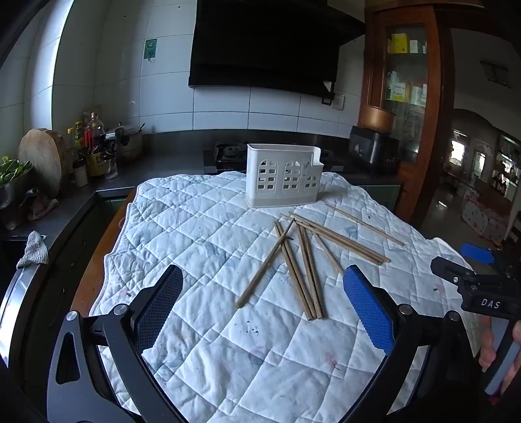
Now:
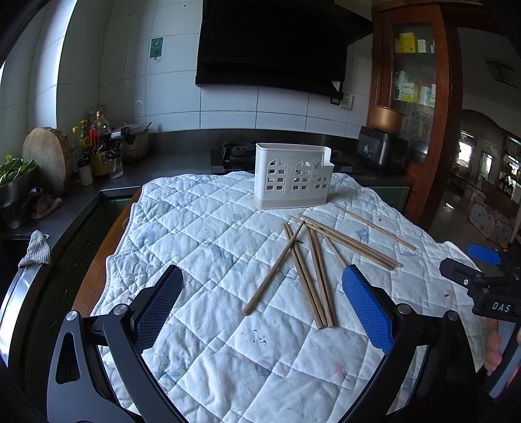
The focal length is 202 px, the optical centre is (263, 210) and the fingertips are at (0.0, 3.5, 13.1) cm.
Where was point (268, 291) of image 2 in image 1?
[260, 285]
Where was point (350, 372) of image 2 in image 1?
[340, 361]
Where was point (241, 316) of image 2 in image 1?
[234, 308]
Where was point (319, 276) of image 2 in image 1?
[309, 271]
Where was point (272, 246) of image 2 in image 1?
[263, 243]
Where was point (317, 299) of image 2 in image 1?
[306, 293]
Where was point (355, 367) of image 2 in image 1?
[345, 357]
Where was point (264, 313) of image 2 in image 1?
[256, 306]
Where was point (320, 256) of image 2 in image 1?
[310, 252]
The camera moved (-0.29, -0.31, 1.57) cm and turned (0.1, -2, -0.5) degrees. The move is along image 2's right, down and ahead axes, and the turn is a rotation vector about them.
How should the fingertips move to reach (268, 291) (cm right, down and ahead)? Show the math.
Match in image 1: (260, 285)
Lens distortion: small
Without the rotation = (260, 285) rotated by (-0.1, 2, 0.5) degrees = (266, 285)
Parallax in y = 285 - 291 = -6 px, too small to triangulate
Estimated depth ~ 26.3 cm
Right of the camera ~ 0.8 cm
Down from the camera ~ 11.3 cm
From the fingertips = (right, down, depth) - fingertips = (0.8, 11.3, 26.3) - (0.0, 3.5, 13.1) = (0.8, 7.8, 13.2) cm
Between the fingers? no
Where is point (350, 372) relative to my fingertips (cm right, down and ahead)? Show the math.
Match in image 1: (340, 361)
Lens distortion: too large to triangulate
Estimated depth ~ 15.3 cm
Right of the camera ~ 9.8 cm
Down from the camera ~ 18.0 cm
From the fingertips = (right, down, depth) - fingertips = (9.8, 18.0, 15.3) - (0.0, 3.5, 13.1) = (9.8, 14.5, 2.2) cm
Between the fingers? no
